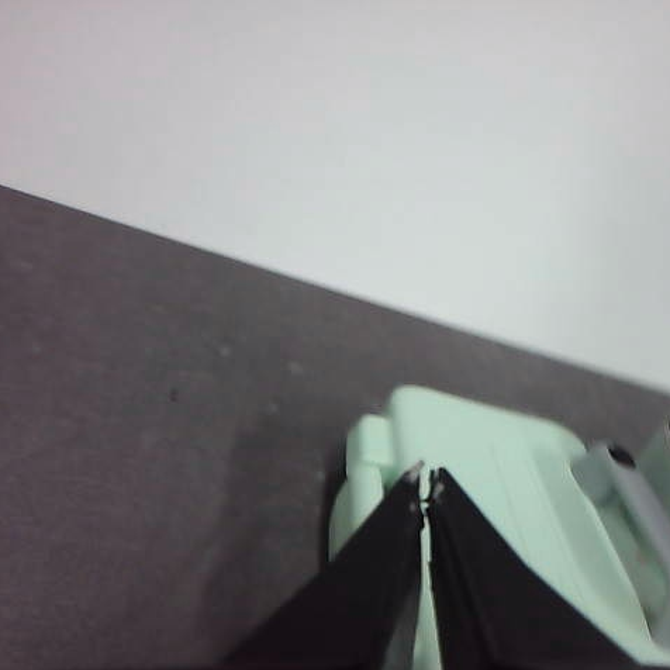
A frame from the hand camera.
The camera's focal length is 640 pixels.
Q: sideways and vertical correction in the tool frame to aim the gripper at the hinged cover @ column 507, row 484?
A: Go 5.1 cm to the right and 16.3 cm down.
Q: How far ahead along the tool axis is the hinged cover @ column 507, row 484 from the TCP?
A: That'd be 24.9 cm.
